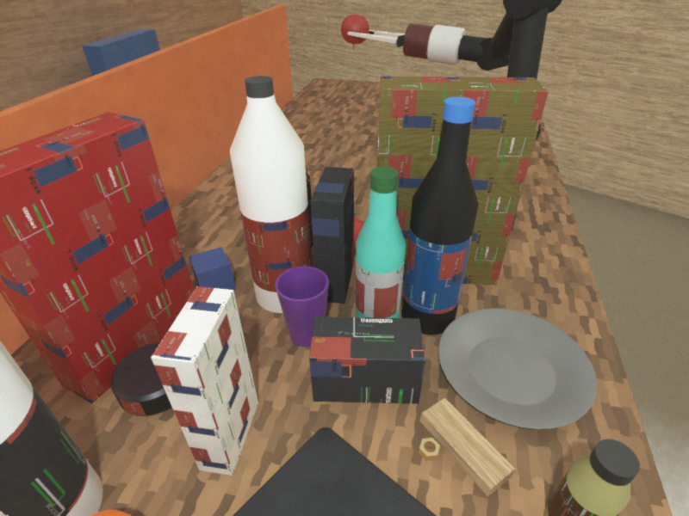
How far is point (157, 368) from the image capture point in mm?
344

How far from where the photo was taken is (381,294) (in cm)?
53.2

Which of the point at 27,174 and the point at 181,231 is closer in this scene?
the point at 27,174

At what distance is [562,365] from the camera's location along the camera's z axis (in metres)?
0.534

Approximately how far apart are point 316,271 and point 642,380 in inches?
64.49

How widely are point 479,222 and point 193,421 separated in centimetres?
43.5

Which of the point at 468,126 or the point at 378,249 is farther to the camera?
the point at 378,249

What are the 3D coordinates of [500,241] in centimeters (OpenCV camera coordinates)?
(22.4, -2.4, 61.9)

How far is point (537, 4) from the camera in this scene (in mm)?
567

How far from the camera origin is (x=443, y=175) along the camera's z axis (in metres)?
0.466

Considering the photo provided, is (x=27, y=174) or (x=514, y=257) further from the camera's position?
(x=514, y=257)

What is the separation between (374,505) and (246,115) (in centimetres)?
42.0

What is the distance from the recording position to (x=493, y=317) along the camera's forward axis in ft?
1.940

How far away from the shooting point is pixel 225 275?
0.642 m

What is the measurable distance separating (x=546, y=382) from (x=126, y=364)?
501 mm

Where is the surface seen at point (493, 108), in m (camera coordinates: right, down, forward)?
(0.174, -0.175, 0.508)

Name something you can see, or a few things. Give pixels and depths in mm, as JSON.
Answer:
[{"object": "box", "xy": [209, 378], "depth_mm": 362}, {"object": "bottle", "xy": [596, 482], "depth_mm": 331}, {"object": "block", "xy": [467, 446], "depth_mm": 442}, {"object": "cup", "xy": [302, 310], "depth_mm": 521}]

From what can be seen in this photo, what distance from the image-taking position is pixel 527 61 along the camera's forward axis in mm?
617
